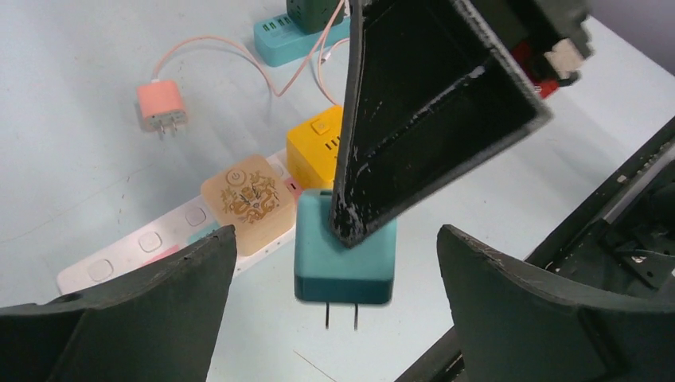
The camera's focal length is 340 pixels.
Q1. If the teal plug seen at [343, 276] drifted to the left in the image and the white power strip didn't move, would the two get closer horizontally?
A: yes B: no
A1. A: yes

Q2. Is the white power strip lost if only the left half of the frame is kept?
A: no B: yes
A2. A: no

Q3. If two balls were rolled at equal speed straight from the camera, one to the teal plug and one to the white power strip, which object would be hit later, the teal plug or the white power strip?
A: the teal plug B: the white power strip
A3. B: the white power strip

